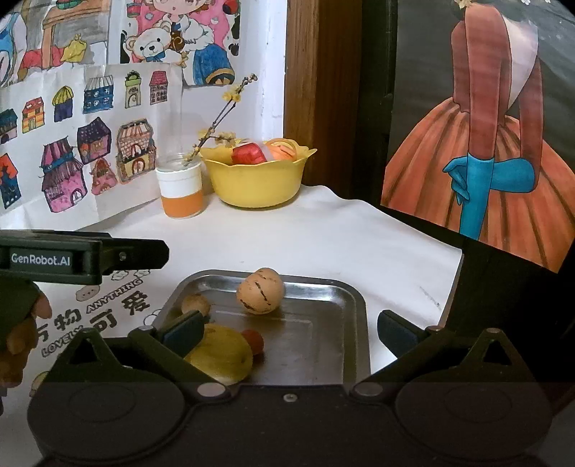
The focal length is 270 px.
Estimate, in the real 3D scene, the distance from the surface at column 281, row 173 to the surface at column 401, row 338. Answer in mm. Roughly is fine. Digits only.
368
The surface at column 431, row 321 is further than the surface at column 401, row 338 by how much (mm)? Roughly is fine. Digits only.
158
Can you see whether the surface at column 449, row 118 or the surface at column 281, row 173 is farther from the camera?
surface at column 449, row 118
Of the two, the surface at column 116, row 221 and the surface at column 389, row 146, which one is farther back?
surface at column 389, row 146
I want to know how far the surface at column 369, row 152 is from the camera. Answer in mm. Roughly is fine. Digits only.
691
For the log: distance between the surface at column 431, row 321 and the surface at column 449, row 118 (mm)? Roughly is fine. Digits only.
526
